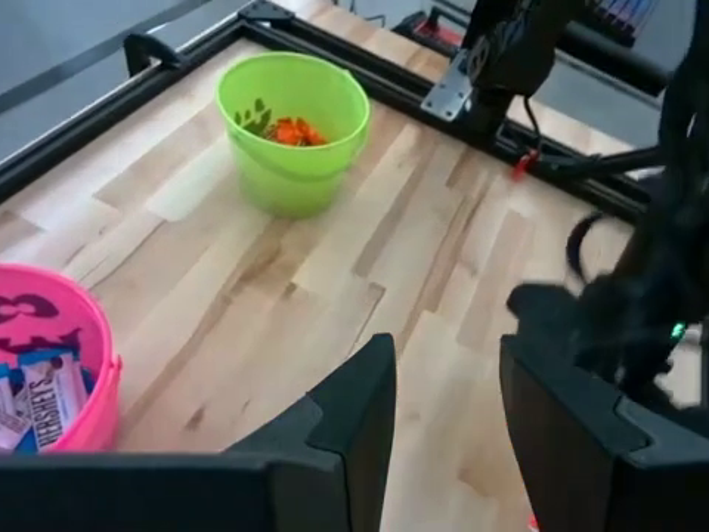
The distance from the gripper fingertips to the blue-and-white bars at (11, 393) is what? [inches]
14.8 in
